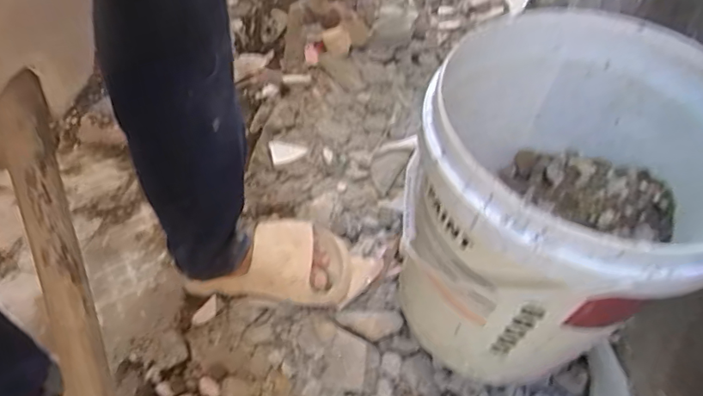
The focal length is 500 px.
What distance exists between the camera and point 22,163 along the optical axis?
331 millimetres

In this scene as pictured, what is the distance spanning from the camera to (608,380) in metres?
0.699

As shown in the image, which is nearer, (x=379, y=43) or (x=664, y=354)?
(x=664, y=354)

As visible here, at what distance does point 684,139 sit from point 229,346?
2.005 feet

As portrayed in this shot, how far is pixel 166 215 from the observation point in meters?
0.637

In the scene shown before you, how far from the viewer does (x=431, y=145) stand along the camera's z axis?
468 millimetres

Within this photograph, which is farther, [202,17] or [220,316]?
[220,316]

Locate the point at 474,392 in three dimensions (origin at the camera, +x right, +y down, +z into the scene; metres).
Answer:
(0.161, 0.257, 0.658)

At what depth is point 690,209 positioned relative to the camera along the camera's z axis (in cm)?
57.1

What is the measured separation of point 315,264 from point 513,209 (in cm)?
37.5

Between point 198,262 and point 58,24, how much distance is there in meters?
0.455

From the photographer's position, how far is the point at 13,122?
0.325 metres

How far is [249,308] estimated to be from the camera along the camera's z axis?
2.384ft

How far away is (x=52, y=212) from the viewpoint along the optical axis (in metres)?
0.344

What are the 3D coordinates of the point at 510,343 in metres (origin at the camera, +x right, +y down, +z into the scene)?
(0.176, 0.163, 0.560)

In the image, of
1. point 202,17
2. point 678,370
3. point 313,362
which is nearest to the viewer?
point 202,17

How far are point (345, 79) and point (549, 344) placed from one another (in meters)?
0.711

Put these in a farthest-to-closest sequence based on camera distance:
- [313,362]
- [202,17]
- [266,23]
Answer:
1. [266,23]
2. [313,362]
3. [202,17]

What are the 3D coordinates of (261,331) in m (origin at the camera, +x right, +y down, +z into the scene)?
(-0.132, 0.194, 0.708)

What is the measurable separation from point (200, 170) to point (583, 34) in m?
0.473

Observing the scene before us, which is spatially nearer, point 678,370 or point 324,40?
point 678,370

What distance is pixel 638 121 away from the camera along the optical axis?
1.944 feet

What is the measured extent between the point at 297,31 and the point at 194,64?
0.673m
